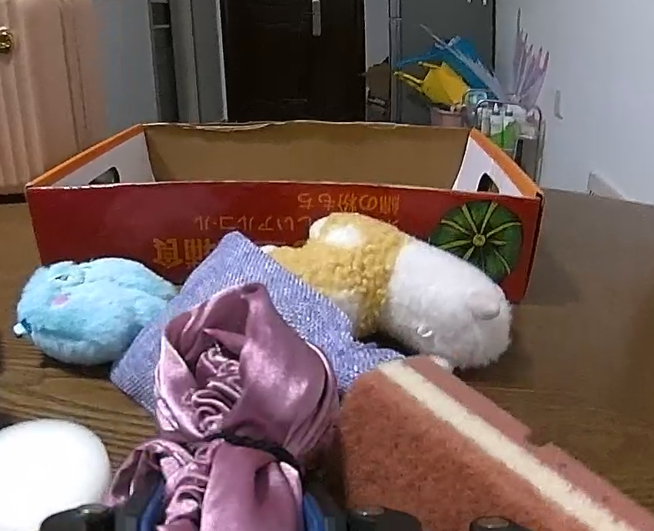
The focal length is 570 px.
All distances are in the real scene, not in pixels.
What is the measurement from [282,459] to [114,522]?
0.146 feet

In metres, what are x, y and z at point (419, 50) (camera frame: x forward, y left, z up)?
(2.896, -0.519, 1.153)

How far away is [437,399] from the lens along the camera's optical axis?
15.0 centimetres

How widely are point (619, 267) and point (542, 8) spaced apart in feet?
6.06

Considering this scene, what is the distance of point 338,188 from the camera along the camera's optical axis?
1.090ft

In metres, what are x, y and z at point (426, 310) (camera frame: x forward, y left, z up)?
(0.276, -0.049, -0.021)

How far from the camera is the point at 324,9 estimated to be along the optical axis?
449.1 cm

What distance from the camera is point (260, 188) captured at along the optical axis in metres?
0.33

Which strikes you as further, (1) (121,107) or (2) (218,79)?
(2) (218,79)

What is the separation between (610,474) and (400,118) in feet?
9.80

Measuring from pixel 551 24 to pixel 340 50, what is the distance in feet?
9.99

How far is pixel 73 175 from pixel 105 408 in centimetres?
23.1

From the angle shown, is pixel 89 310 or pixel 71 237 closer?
pixel 89 310

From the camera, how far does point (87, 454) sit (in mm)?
175

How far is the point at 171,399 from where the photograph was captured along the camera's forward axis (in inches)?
5.27

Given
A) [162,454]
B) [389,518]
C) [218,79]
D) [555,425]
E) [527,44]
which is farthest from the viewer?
[218,79]

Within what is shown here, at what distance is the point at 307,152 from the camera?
554mm

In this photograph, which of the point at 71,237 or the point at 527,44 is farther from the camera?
the point at 527,44

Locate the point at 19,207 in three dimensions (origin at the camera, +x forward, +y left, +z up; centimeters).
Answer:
(55.3, 32.6, 7.2)

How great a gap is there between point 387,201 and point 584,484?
23.3 cm

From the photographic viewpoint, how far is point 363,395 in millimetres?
154

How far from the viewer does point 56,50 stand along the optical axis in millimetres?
522

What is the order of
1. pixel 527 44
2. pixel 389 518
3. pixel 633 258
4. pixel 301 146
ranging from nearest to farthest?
pixel 389 518 → pixel 633 258 → pixel 301 146 → pixel 527 44
